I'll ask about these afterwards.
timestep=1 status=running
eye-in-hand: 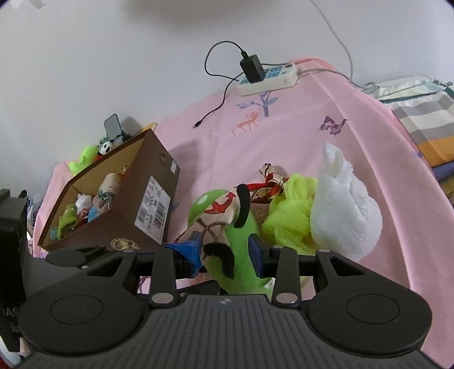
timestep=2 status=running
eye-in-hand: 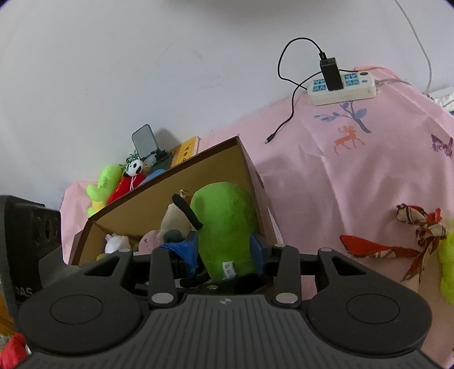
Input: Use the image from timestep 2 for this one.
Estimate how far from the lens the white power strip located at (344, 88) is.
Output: 0.368m.
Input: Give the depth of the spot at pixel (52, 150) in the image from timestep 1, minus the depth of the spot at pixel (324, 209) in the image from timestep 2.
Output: 0.480m.
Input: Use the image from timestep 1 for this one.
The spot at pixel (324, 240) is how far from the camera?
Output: 0.159m.
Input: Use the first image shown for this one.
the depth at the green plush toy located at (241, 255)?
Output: 0.169m.
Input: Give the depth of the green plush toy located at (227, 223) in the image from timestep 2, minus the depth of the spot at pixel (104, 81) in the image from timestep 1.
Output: -0.383m.
